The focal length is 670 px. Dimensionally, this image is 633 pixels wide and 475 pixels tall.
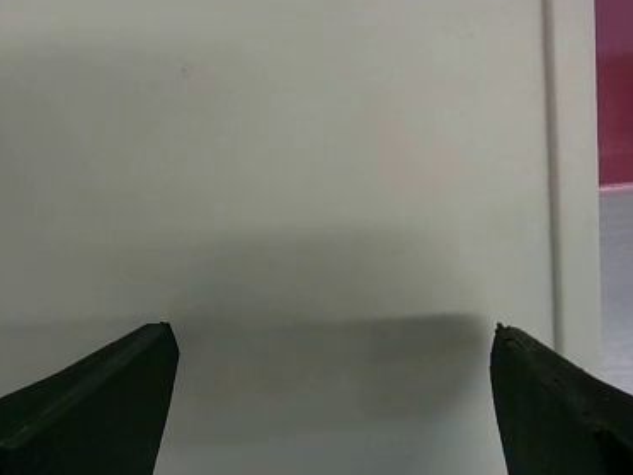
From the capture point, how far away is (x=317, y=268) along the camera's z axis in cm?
15.3

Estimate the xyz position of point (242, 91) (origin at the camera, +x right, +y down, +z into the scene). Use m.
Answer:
(-0.016, -0.032, 0.147)

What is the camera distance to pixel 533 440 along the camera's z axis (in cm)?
11.1

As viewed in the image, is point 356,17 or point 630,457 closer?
point 630,457

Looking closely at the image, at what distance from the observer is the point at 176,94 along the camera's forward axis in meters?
0.147

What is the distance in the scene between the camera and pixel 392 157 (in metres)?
0.149

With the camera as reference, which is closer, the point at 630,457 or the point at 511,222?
the point at 630,457

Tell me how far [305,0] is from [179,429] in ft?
0.334

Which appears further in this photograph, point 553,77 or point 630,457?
point 553,77

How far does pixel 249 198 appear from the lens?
151 millimetres

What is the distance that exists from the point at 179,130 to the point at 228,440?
7.3cm

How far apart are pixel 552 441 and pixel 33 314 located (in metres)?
0.115

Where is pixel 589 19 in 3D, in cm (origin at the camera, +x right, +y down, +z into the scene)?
(6.0, -4.8, 14.3)

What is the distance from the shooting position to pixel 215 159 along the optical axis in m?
0.149

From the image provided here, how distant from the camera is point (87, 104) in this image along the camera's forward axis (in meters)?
0.147

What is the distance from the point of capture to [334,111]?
0.484 ft

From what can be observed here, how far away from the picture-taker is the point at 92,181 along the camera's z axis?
15.0cm

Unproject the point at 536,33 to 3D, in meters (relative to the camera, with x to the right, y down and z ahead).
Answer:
(0.048, -0.045, 0.145)

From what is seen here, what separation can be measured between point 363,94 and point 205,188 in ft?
0.133

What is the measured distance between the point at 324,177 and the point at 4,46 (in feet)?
0.238

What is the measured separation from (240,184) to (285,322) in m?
0.033
